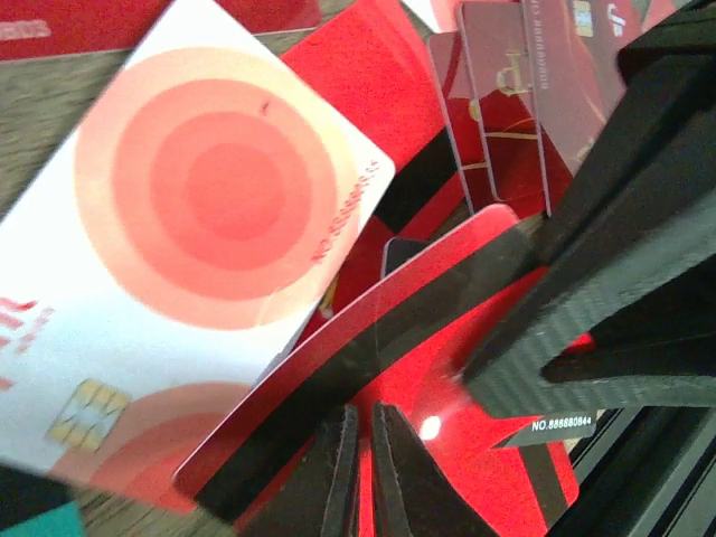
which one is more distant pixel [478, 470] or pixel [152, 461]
Pixel [478, 470]

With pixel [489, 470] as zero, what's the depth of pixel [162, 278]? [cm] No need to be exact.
Around -4cm

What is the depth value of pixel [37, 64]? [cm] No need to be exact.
Around 7cm

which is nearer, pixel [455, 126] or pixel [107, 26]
Pixel [107, 26]

